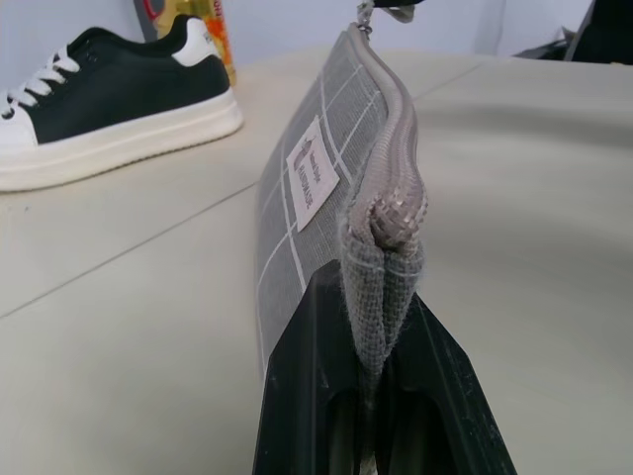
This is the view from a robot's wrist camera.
Find the grid pouch. Give the pixel, then the depth in cm.
Answer:
(316, 198), 13.3 cm
Which has more distance from the camera: the spot at (379, 67) or the spot at (53, 172)?
Answer:
the spot at (53, 172)
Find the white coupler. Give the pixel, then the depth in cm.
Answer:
white coupler not found
What depth does the camera see the spot at (293, 253) at? (Unit: cm)
Answer:
13.8 cm
